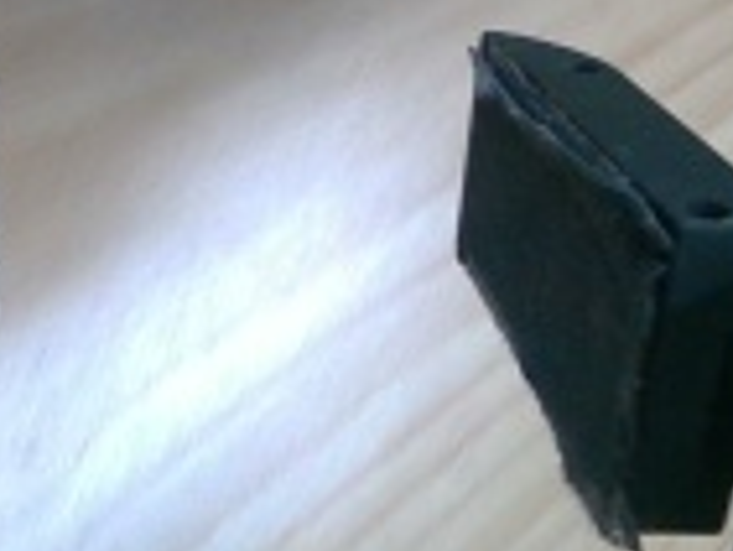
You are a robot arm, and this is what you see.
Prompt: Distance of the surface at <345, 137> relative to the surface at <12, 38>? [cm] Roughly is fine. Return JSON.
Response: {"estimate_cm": 7}

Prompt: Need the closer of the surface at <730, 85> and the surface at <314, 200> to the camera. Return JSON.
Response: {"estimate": "surface at <314, 200>"}

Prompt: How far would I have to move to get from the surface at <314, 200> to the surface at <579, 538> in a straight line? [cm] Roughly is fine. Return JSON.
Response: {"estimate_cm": 7}

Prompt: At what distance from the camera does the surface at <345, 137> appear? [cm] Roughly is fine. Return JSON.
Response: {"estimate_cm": 22}

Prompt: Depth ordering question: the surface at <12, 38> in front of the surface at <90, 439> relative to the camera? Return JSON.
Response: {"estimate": false}

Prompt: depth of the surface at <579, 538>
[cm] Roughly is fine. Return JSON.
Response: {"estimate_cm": 19}

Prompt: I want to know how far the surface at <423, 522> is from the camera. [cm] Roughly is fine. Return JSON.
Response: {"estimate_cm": 18}

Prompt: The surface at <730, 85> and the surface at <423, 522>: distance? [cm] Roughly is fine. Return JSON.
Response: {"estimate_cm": 13}

